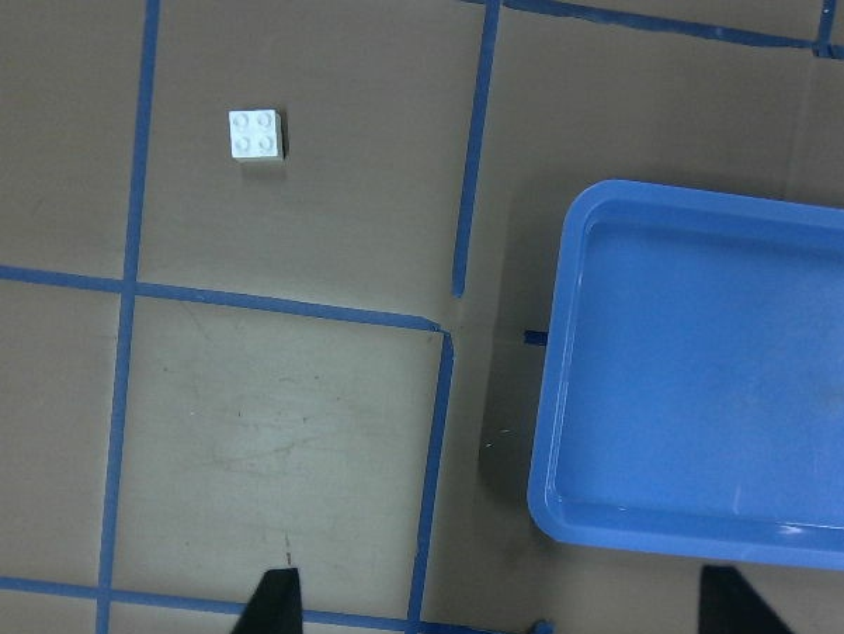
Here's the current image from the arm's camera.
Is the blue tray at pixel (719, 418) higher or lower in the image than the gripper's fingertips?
Higher.
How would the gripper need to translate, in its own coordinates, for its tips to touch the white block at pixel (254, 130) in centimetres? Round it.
Left: 16 cm, up: 17 cm, forward: 32 cm.
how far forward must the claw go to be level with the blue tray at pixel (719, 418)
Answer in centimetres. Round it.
34 cm.
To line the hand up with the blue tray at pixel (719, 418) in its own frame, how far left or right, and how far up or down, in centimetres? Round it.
Right: 19 cm, down: 4 cm.
